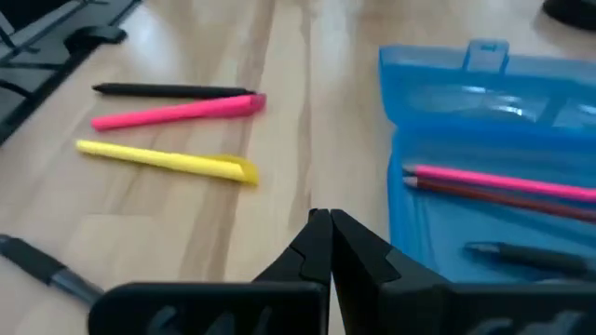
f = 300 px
camera proximity the brown pencil at x=520, y=201 vs pixel x=134, y=147 = The brown pencil at x=520, y=201.
foreground pick, the dark pen at x=531, y=256 vs the pink pencil at x=503, y=181 = The dark pen.
camera depth of pixel x=503, y=242 = 17.1 cm.
pixel x=115, y=274 depth estimate = 15.8 cm.
foreground pick, pixel x=494, y=16 vs pixel x=67, y=295 = Pixel x=67, y=295.
less depth (pixel x=219, y=31 vs pixel x=2, y=153) = Pixel x=2, y=153.
the dark pen at x=531, y=256 / the pink pencil at x=503, y=181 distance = 4.9 cm.
